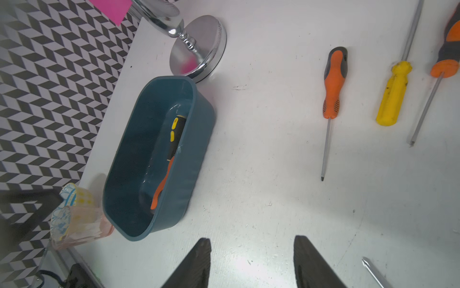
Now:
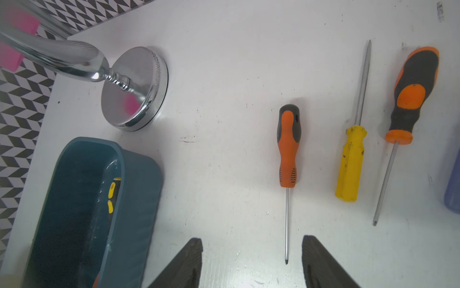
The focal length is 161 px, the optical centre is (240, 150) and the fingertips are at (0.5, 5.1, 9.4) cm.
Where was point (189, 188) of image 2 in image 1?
[237, 125]
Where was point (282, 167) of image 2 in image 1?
[326, 99]
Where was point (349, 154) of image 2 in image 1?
[392, 84]
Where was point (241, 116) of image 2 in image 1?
[290, 66]
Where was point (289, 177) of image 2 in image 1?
[333, 106]
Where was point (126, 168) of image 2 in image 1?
[196, 98]
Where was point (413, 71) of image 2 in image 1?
out of view
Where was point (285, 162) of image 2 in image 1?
[331, 94]
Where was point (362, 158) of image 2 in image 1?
[405, 89]
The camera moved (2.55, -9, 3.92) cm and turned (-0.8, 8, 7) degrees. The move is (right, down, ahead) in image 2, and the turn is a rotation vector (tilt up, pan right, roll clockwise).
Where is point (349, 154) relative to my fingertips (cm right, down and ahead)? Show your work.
Same point in image 1: (392, 84)
Lens distortion: small
Corrected for the turn = (392, 84) rotated by (0.8, -8, -7) degrees = (347, 74)
Parallax in y = 74 − 154 = -80 px
Pixels from centre = 74 − 150 = -76 px
Depth = (focal length × move down − pixels from centre × move ahead) ÷ parallax = (161 × (-9) − (-76) × 3.92) ÷ (-80) = (-1449 − (-297.92)) ÷ (-80) = -1151.08 ÷ (-80) = 14.4 cm
Right of the camera = (x − centre x) × depth ÷ focal length = (349 − 240) × 14.4 ÷ 161 = 9.7 cm
Down from the camera = (y − centre y) × depth ÷ focal length = (154 − 150) × 14.4 ÷ 161 = 0.4 cm
From the fingertips = (right, down, depth) − fingertips = (9.7, 0.4, 14.4) − (0.5, 5.1, 9.4) = (9.2, -4.7, 5.0) cm
Would the fingertips close on that exact spot? no
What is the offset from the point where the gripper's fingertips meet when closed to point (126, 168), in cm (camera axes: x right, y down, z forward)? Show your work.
Same point in image 1: (196, 98)
Lens distortion: small
Corrected for the turn = (196, 98) rotated by (0.8, -8, -7) degrees = (164, 100)
Parallax in y = 100 − 168 = -68 px
Pixels from centre = 100 − 150 = -50 px
Depth = (focal length × move down − pixels from centre × move ahead) ÷ parallax = (161 × (-9) − (-50) × 3.92) ÷ (-68) = (-1449 − (-196)) ÷ (-68) = -1253 ÷ (-68) = 18.4 cm
Right of the camera ≈ -13.2 cm
Down from the camera ≈ 2.0 cm
From the fingertips = (right, down, depth) − fingertips = (-13.2, 2.0, 18.4) − (0.5, 5.1, 9.4) = (-13.7, -3.1, 9.0) cm
Would the fingertips close on that exact spot? no
